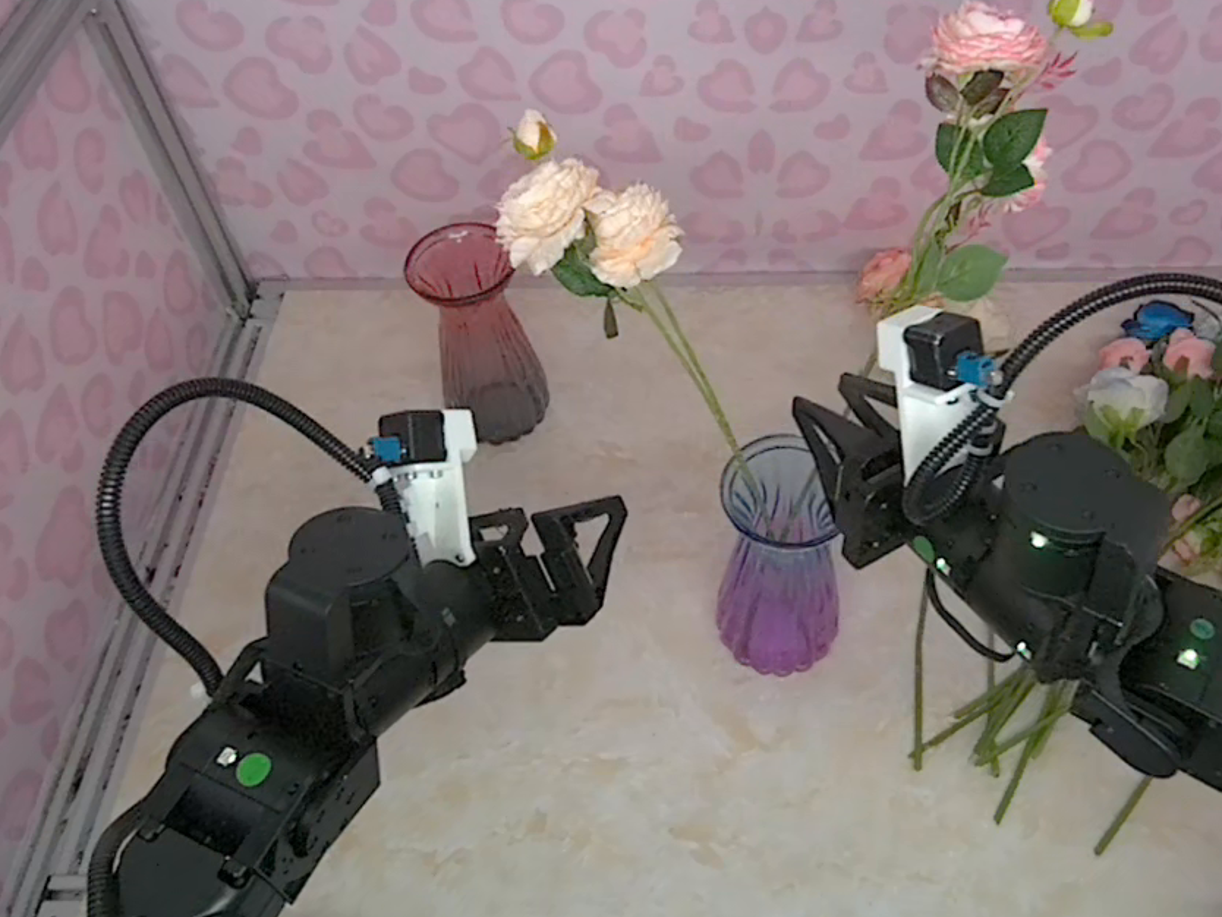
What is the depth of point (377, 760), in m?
0.542
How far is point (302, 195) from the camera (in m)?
1.180
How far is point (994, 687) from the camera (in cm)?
91.9
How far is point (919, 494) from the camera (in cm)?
54.2
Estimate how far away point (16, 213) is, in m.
0.897
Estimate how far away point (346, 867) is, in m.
0.840
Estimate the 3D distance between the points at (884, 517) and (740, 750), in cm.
38.9
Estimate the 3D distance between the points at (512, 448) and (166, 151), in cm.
45.6
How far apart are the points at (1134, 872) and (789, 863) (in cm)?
26.4
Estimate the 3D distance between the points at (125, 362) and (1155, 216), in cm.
108.2
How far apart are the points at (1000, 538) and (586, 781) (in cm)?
50.5
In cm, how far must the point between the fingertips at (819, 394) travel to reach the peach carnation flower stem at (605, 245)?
16.9
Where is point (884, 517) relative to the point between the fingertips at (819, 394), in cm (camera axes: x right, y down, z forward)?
2.6, 6.4, -8.1
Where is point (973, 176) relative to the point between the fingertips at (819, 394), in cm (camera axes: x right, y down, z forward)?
10.5, -14.2, 4.7
